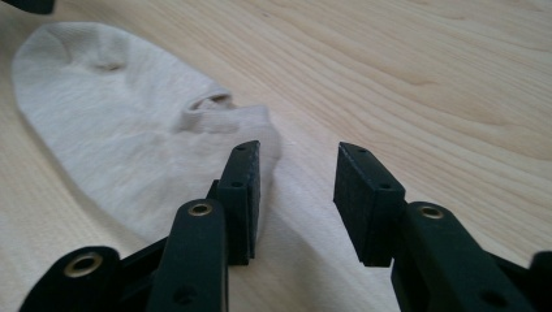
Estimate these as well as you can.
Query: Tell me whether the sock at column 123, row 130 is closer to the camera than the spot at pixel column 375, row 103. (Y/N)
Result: Y
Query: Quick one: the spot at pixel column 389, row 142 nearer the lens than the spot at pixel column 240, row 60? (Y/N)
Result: Y
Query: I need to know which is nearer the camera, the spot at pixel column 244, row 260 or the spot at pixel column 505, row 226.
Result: The spot at pixel column 244, row 260 and the spot at pixel column 505, row 226 differ in depth, and the closer of them is the spot at pixel column 244, row 260.
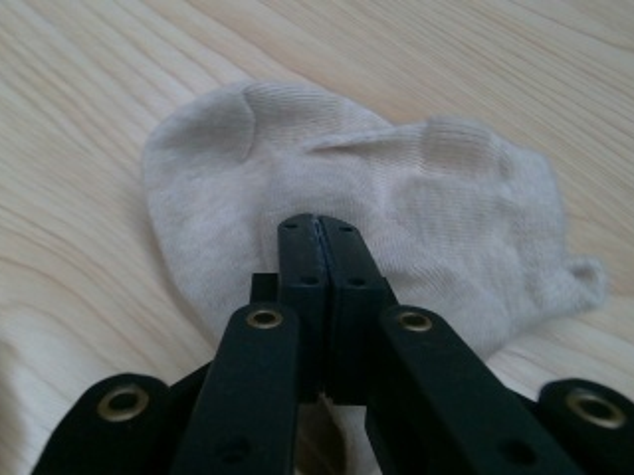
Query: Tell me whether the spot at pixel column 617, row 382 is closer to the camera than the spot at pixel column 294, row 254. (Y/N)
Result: N
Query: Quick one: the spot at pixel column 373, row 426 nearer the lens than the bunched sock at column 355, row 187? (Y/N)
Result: Y
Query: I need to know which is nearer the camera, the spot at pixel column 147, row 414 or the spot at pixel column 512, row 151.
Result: The spot at pixel column 147, row 414 and the spot at pixel column 512, row 151 differ in depth, and the closer of them is the spot at pixel column 147, row 414.
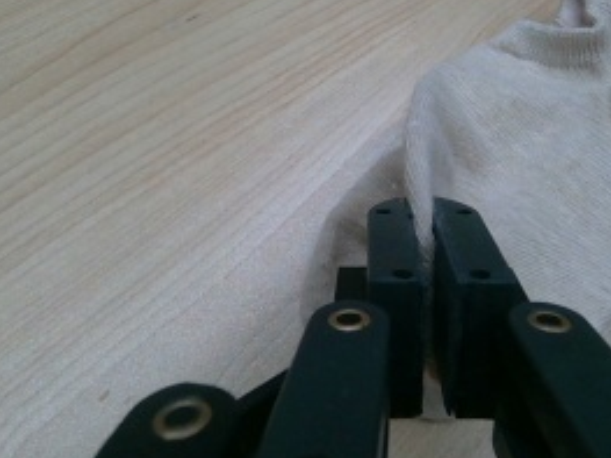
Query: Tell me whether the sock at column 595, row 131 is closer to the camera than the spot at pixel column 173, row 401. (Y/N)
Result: N
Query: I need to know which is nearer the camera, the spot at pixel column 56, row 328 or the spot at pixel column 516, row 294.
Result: The spot at pixel column 56, row 328 and the spot at pixel column 516, row 294 differ in depth, and the closer of them is the spot at pixel column 516, row 294.
